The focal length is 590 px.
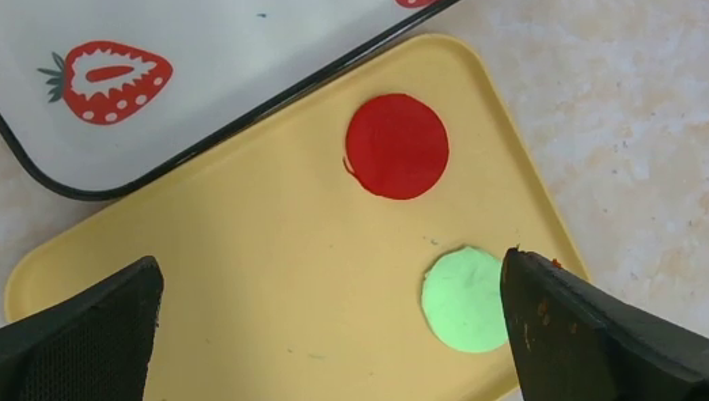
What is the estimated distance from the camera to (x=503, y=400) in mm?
384

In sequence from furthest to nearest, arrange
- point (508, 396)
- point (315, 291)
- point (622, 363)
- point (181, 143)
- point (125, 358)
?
point (508, 396)
point (315, 291)
point (181, 143)
point (125, 358)
point (622, 363)

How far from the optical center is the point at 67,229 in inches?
12.85

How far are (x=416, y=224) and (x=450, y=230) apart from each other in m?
0.02

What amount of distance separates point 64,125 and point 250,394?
0.618 ft

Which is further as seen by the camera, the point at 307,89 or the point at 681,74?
the point at 681,74

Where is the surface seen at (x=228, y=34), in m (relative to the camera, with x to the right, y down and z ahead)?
(-0.072, -0.095, 0.333)

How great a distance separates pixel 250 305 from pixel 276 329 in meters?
0.02

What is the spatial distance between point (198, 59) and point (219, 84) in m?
0.02

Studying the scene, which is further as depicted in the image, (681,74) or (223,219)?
(681,74)

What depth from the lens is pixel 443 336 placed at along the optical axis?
0.37m

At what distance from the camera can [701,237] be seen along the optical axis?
1.314 ft

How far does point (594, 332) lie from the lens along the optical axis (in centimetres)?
10.1

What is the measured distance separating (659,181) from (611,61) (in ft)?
0.28

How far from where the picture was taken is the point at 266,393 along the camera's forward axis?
0.35 metres

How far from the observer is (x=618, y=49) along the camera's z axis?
38.0 cm

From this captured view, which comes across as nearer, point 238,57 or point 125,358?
point 125,358

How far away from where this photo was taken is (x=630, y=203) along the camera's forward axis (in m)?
0.39

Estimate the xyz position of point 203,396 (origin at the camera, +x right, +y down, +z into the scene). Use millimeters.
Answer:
(-90, 116, 346)

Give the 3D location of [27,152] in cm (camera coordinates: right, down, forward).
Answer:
(-17.9, -2.6, 31.5)

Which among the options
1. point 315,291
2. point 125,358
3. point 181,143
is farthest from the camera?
point 315,291

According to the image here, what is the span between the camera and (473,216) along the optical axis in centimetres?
36.7

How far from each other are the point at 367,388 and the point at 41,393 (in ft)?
0.98
